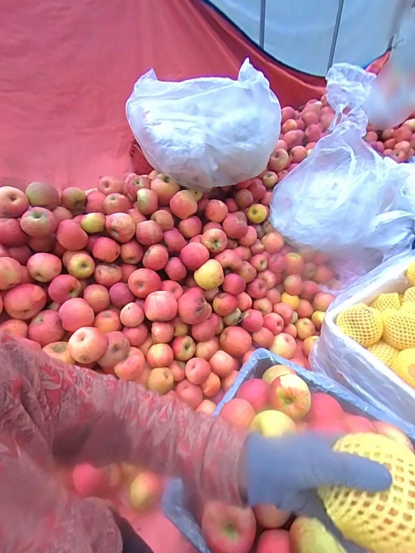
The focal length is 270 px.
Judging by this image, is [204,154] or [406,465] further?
[204,154]

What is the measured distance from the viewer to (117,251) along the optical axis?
77.0 centimetres

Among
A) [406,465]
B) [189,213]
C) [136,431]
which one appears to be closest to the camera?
[406,465]

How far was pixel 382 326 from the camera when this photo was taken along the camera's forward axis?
0.621 metres

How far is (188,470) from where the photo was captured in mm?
283

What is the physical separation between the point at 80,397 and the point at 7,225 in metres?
0.649

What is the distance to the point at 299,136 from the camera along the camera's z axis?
1.192m

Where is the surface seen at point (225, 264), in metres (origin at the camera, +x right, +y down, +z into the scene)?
(0.057, -0.038, 0.844)

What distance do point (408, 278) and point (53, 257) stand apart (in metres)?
0.988

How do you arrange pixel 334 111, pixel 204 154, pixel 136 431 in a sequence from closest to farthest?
pixel 136 431 < pixel 204 154 < pixel 334 111

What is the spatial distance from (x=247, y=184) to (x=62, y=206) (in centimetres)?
64.0

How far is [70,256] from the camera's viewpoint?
0.747m

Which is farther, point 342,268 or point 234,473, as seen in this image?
point 342,268

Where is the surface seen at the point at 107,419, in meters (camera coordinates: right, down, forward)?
(-0.114, 0.163, 0.304)

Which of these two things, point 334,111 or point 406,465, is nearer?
point 406,465

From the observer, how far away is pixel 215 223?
2.992ft

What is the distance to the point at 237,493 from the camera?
0.264 meters

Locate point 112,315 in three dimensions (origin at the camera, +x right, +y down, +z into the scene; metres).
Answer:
(-0.264, 0.108, 0.738)

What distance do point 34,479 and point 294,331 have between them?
872 millimetres

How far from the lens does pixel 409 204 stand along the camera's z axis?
1.016 meters

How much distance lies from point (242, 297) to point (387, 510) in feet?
2.300

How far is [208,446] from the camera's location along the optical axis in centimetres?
28.0

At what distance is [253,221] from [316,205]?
0.227 metres
